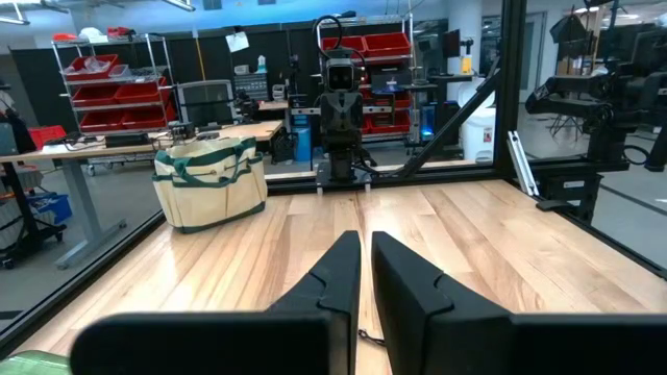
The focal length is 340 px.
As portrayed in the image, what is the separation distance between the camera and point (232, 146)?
610 millimetres

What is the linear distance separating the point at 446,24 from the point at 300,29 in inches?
76.93

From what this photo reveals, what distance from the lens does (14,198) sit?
236.3 cm

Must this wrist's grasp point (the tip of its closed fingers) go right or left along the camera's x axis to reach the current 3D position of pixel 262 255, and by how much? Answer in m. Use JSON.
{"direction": "left", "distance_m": 0.123}

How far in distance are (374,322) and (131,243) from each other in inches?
17.79

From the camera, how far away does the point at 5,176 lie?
2.324 meters

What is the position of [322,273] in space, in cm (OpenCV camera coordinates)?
(-0.3, 1.8, 7.5)

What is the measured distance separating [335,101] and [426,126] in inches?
152.45

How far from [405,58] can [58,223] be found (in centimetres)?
402.8

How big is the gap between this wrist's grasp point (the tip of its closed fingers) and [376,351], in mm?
248

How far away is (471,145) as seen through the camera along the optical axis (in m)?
3.742

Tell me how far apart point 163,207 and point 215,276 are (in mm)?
233

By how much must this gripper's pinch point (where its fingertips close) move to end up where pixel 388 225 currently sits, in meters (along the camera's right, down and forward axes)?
(0.079, 0.041, 0.468)

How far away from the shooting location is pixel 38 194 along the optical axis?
9.510 feet

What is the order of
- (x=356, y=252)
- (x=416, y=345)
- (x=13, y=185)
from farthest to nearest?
1. (x=13, y=185)
2. (x=356, y=252)
3. (x=416, y=345)

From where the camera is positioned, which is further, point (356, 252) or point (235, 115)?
point (235, 115)

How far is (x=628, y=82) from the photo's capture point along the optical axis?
2.220 feet

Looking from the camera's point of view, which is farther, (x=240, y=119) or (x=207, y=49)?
(x=207, y=49)

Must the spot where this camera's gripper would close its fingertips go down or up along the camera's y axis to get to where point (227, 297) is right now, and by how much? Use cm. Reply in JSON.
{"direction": "down", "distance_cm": 11.4}

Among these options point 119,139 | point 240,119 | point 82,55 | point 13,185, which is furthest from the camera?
point 82,55

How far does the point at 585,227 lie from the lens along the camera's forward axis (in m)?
0.514

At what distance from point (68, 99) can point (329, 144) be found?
5129 millimetres

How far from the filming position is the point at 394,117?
14.313 feet

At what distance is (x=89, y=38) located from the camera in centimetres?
421.6

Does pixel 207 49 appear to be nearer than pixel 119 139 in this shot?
No

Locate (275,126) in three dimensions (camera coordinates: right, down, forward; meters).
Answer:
(-0.417, -0.440, 2.320)

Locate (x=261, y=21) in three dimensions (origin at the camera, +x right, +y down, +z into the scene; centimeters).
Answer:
(-100.9, -227.0, 449.9)
